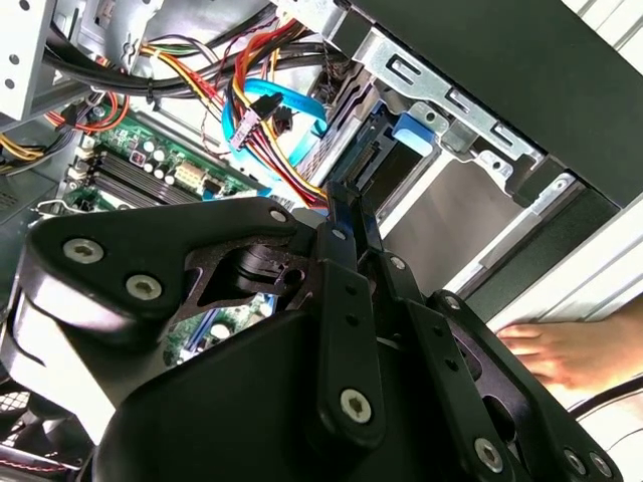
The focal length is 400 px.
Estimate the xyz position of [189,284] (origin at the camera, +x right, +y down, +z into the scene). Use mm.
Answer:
(-30, 11, 92)

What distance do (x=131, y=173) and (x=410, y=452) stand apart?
0.31 metres

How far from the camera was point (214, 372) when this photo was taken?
0.07 metres

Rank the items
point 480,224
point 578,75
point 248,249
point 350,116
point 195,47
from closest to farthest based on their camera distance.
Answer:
point 248,249
point 578,75
point 350,116
point 480,224
point 195,47

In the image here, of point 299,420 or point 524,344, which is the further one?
point 524,344

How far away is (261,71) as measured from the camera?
0.734 feet

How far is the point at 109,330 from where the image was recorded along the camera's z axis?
66mm

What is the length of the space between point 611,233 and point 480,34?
1.056 feet

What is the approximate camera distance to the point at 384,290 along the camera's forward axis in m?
0.11

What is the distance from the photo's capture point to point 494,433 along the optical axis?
0.07m

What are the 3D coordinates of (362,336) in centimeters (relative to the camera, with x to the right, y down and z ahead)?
(0.9, 2.0, 8.1)

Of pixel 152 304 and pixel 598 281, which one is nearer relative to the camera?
pixel 152 304

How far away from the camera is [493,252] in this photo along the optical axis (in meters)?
0.17

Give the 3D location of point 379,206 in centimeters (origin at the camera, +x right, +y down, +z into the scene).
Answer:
(2.7, -1.5, 18.1)

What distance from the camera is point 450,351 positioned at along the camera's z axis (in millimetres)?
90

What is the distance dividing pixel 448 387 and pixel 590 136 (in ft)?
0.38

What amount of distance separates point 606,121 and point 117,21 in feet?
0.82

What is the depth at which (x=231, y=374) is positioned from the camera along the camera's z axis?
0.225 ft

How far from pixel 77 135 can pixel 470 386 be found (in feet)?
1.10

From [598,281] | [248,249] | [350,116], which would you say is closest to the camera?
[248,249]

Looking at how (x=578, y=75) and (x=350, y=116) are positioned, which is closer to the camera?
(x=578, y=75)

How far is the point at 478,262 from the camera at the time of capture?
178 mm

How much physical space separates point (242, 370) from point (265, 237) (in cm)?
4.2
